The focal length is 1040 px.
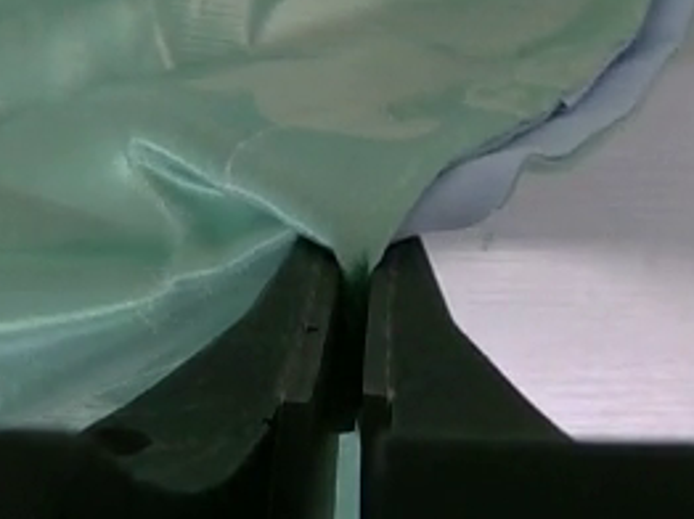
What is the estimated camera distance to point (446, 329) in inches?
4.09

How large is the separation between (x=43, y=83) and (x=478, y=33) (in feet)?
0.471

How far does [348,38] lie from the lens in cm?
28.1

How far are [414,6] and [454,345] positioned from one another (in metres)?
0.190

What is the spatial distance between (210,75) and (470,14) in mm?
78

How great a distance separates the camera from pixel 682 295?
274 mm

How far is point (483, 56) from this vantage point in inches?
10.35

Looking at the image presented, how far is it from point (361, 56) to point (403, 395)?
20.2cm

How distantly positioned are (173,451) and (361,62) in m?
0.212

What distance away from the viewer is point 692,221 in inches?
10.49

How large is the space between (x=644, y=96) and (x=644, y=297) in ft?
0.178

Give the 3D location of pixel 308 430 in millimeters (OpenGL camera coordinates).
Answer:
(-3, -13, -84)

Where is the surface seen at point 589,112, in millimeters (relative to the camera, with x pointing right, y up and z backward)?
(63, 38, -266)

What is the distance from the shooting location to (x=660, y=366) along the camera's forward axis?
0.927 feet

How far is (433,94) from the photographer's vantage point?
26.1cm

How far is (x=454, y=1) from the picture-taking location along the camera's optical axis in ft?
0.882

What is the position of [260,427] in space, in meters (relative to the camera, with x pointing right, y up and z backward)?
(-0.006, -0.012, -0.081)

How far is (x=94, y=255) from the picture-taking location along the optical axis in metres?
0.287
